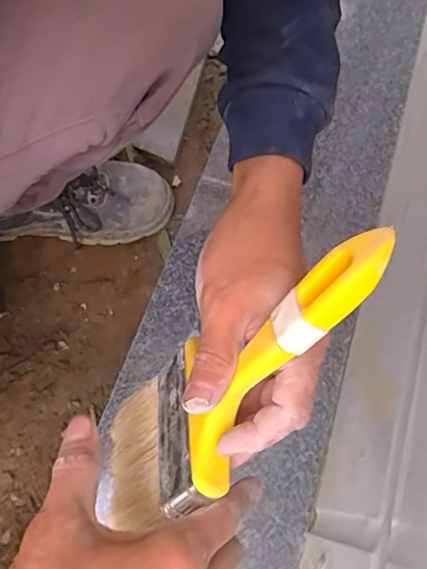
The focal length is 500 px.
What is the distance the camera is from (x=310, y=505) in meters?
0.458

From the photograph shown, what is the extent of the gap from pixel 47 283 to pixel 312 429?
381 mm

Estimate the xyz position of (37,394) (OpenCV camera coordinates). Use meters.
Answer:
(-0.206, 0.129, 0.587)

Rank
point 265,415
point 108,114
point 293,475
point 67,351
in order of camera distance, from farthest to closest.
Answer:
1. point 67,351
2. point 293,475
3. point 108,114
4. point 265,415

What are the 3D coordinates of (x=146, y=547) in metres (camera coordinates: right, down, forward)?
(-0.028, 0.111, 0.211)

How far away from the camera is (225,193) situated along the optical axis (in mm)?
566

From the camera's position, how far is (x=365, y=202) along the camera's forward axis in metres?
0.580

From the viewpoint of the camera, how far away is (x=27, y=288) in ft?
2.111

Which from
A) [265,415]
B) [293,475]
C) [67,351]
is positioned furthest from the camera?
[67,351]

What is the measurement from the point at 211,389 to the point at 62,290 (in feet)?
1.484

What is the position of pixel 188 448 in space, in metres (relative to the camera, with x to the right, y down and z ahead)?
(-0.013, 0.085, 0.258)

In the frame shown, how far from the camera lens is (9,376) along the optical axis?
0.589m

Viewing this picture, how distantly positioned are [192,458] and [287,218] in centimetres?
13.3

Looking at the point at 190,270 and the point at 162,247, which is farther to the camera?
the point at 162,247

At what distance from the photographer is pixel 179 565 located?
0.212 metres

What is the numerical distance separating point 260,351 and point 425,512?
0.123 meters

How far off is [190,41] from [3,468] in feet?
1.617

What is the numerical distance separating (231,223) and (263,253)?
0.025m

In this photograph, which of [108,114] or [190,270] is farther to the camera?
[190,270]

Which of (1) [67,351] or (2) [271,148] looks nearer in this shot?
(2) [271,148]

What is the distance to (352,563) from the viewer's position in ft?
1.093

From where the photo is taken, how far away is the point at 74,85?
0.283 m

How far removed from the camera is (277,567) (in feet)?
1.442
